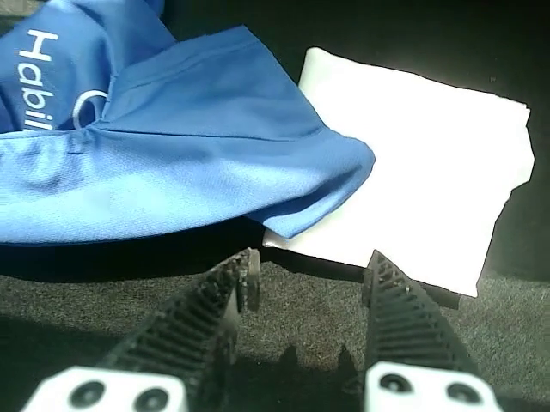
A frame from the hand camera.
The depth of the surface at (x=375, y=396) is 0.073 m.
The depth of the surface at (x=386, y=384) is 0.076 m.
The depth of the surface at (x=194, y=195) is 0.223 m.
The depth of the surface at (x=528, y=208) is 0.305 m.
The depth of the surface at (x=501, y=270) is 0.303 m.
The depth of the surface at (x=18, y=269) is 0.262 m.
